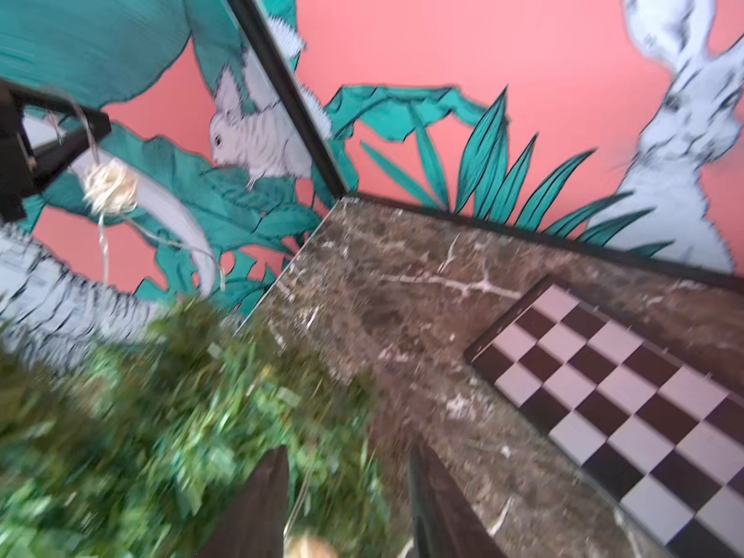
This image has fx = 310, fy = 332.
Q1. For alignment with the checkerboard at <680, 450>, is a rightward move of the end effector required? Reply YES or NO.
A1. YES

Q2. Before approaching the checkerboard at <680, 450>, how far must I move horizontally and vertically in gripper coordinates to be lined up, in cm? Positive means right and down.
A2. (28.1, 14.2)

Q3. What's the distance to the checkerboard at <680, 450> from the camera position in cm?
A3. 26.0

